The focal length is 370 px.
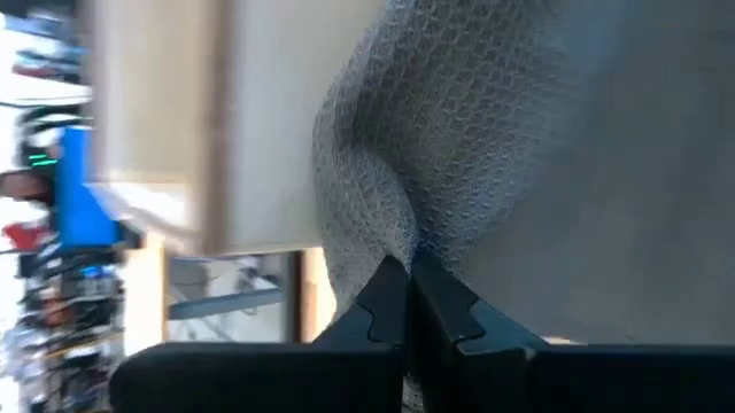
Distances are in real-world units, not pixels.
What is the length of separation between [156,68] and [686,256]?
0.40 m

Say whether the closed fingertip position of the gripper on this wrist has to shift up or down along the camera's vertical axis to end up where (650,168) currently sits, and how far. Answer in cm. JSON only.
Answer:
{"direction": "up", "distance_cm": 4.1}

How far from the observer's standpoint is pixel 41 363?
329.9 cm

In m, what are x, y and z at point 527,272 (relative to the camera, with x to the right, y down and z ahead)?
(0.093, 0.037, 0.220)

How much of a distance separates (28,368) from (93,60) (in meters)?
4.32

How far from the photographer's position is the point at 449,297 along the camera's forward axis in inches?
3.06

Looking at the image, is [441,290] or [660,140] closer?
[441,290]

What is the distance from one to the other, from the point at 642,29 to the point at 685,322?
0.485ft

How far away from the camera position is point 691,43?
176mm

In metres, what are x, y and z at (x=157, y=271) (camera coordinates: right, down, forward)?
(-0.846, 0.243, 1.470)

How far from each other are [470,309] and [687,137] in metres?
0.18

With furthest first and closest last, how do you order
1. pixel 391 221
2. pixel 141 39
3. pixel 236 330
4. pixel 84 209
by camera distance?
pixel 236 330 > pixel 84 209 > pixel 141 39 > pixel 391 221

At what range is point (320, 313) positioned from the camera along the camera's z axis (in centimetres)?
41.8

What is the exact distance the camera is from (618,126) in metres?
0.19

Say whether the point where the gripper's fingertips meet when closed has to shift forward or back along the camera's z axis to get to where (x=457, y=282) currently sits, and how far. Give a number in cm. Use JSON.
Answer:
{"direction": "back", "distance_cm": 2.3}

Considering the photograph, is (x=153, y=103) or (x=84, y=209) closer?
(x=153, y=103)

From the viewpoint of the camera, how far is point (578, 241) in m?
0.21

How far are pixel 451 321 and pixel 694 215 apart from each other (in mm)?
178

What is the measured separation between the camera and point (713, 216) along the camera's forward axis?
171mm

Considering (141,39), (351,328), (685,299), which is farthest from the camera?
(141,39)

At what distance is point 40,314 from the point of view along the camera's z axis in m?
3.27

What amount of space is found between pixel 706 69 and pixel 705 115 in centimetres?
2.1

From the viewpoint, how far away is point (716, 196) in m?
0.17

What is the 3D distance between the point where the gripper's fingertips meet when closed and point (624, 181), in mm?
154

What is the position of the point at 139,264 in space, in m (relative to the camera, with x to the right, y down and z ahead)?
(-1.040, 0.244, 1.661)

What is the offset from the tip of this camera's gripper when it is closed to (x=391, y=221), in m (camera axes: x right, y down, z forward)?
(-0.004, -0.016, 0.002)

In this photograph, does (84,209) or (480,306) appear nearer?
(480,306)
